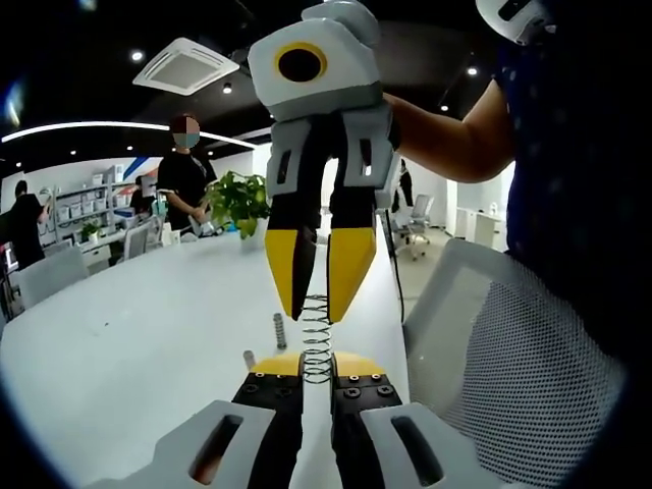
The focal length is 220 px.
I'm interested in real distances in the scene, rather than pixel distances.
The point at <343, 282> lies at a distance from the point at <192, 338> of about 34.1 cm.
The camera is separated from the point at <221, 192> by 75.2 cm.
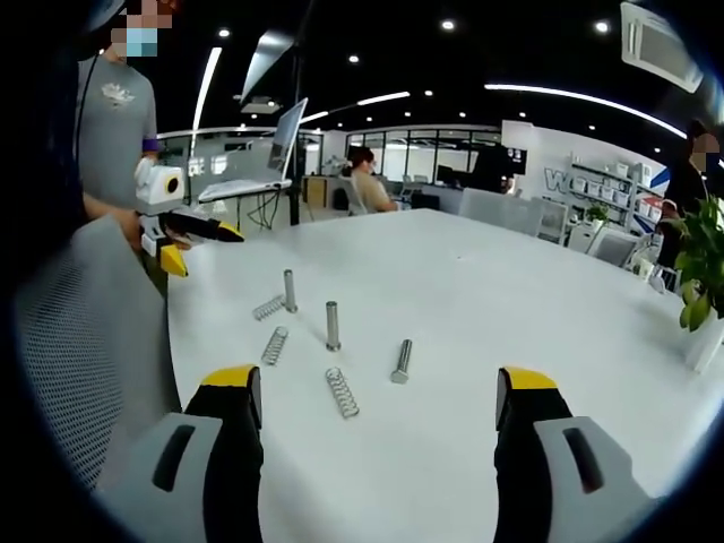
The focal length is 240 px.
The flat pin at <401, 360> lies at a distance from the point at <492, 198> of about 112.0 cm.
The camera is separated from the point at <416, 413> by 18.0 cm.
